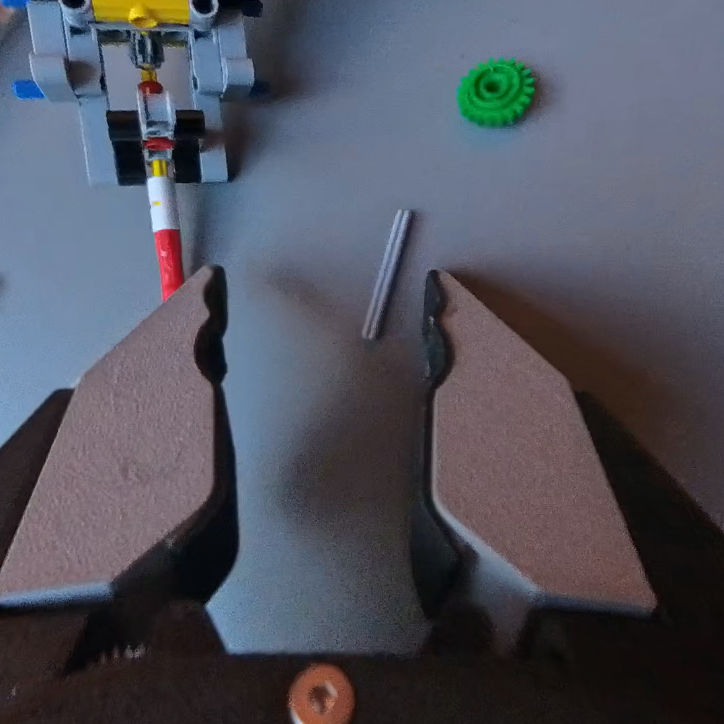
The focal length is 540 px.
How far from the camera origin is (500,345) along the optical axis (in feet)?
0.344

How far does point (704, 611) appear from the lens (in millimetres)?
66

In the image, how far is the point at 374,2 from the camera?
173 millimetres

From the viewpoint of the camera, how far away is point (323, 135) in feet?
0.545

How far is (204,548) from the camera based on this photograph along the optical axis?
7.2cm

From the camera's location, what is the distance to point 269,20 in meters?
0.175

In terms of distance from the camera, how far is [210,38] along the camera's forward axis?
14.3 centimetres

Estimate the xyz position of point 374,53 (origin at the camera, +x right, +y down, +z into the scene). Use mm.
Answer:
(3, -102, 170)

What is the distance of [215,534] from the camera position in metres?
0.073

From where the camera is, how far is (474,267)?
15.5cm

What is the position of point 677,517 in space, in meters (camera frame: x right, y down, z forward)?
(0.041, 0.020, 0.076)
